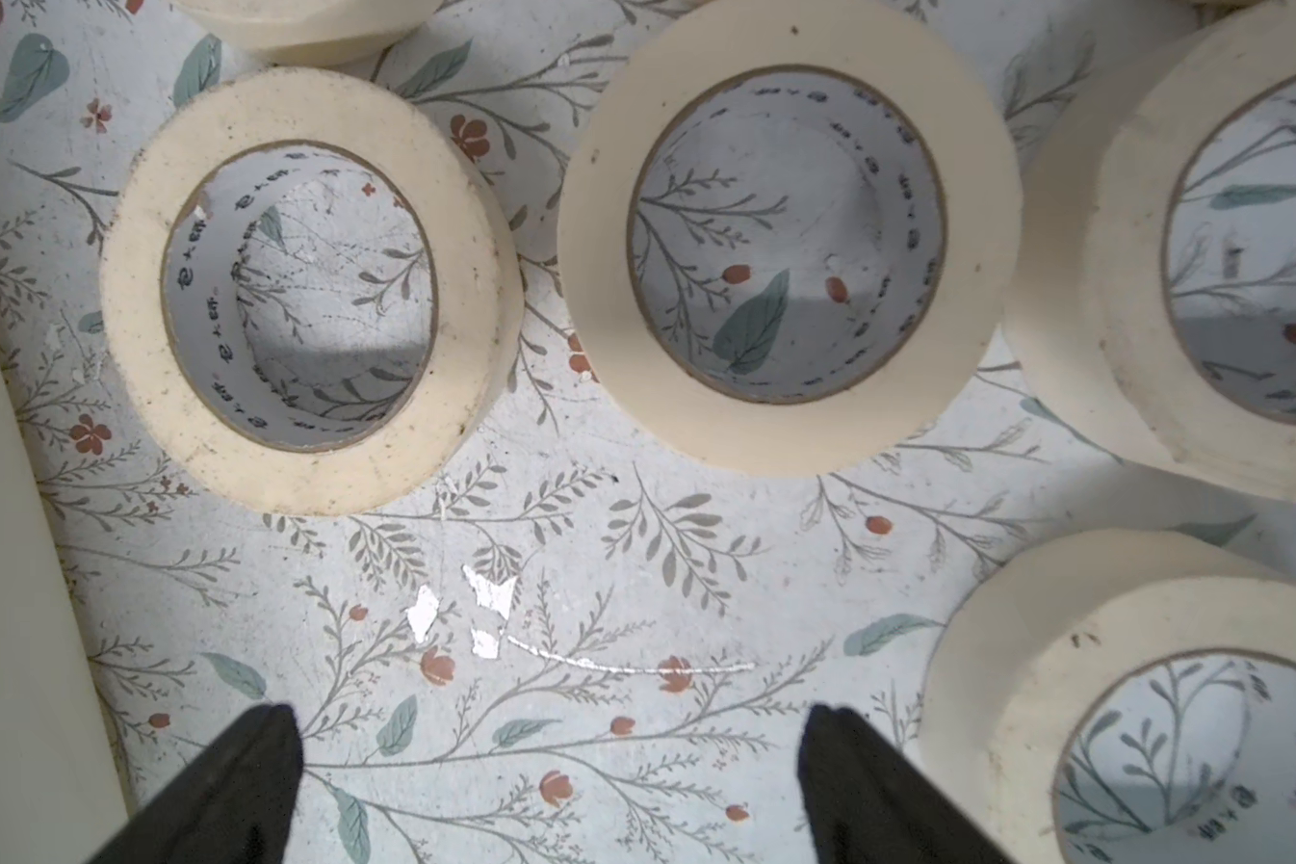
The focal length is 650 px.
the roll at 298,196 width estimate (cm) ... 11.7
